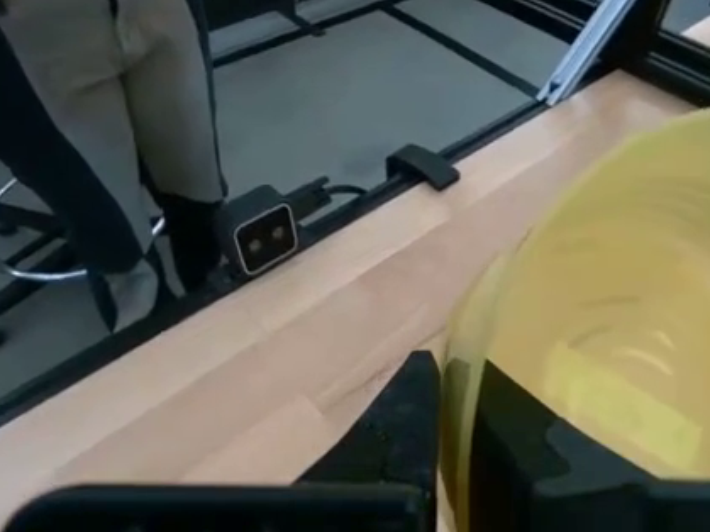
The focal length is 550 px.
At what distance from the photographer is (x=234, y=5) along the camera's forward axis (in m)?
2.085

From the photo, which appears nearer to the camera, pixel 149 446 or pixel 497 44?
pixel 149 446

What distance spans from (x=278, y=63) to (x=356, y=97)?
1.219ft

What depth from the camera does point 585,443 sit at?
66mm

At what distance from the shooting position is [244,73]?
81.29 inches

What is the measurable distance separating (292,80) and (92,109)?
1.433 metres

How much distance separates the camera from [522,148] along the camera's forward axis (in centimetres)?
47.5

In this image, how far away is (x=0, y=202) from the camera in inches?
55.72

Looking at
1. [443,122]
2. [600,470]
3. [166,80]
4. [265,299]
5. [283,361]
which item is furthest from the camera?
[443,122]

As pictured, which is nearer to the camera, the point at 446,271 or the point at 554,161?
the point at 446,271

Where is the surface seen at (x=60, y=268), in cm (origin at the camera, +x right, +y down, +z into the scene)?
(-67.3, 0.7, 128.3)

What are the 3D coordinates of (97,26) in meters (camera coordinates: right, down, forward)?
(-0.283, -0.264, 0.621)

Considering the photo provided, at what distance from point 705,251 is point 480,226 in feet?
0.908

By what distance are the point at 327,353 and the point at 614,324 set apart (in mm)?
225

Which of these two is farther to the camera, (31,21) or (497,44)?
(497,44)

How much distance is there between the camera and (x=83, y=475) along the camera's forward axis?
0.301 meters

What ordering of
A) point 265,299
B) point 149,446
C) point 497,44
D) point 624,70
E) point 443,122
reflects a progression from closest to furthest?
point 149,446
point 265,299
point 624,70
point 443,122
point 497,44

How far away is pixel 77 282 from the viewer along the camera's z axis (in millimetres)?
1353

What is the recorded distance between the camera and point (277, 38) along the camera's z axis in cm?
220.2

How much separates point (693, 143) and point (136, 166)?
2.633 ft

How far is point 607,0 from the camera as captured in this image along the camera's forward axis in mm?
494

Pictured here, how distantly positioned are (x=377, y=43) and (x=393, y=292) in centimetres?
203.5

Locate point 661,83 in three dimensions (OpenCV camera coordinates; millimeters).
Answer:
(302, -179, 530)
